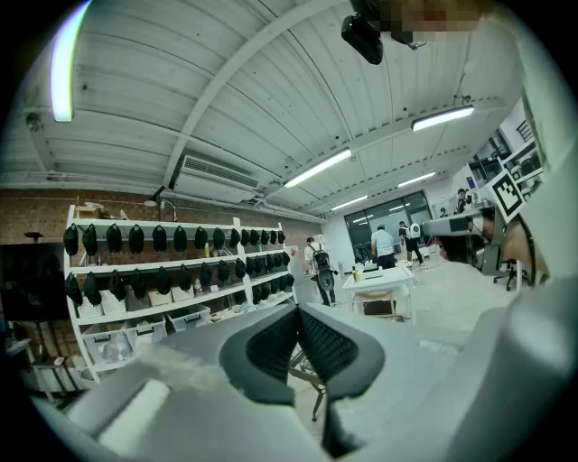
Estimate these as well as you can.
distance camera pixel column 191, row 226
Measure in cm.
Roughly 133.3 cm from the viewpoint.
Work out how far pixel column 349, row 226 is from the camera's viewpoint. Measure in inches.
I'd say 195.5 in.
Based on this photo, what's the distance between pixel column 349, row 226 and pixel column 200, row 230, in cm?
I get 483.7 cm.
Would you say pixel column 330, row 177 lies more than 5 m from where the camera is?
no
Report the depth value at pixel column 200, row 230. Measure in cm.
Close to 138.1 cm.
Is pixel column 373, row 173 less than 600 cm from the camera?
yes
